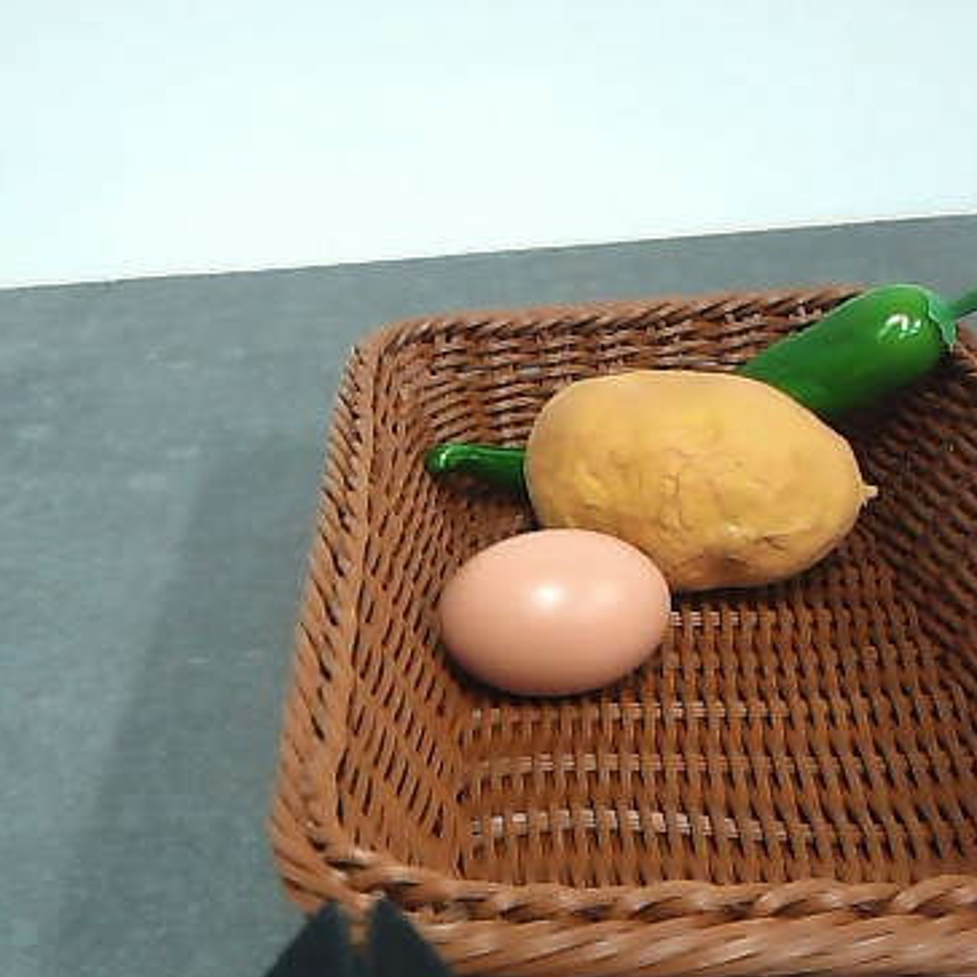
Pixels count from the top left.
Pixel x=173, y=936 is 0.0 centimeters above the tabletop.
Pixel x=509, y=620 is 4.2 centimeters above the tabletop.
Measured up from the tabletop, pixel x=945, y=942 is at 6.0 centimeters.
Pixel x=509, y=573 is 4.9 centimeters above the tabletop.
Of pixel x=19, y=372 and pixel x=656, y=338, pixel x=656, y=338 is higher.
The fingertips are 11.4 centimeters off the tabletop.
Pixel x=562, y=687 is 2.2 centimeters above the tabletop.
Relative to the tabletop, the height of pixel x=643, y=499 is 5.2 centimeters.
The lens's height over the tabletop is 20.7 centimeters.
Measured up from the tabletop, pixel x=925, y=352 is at 6.7 centimeters.
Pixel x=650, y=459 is 6.1 centimeters above the tabletop.
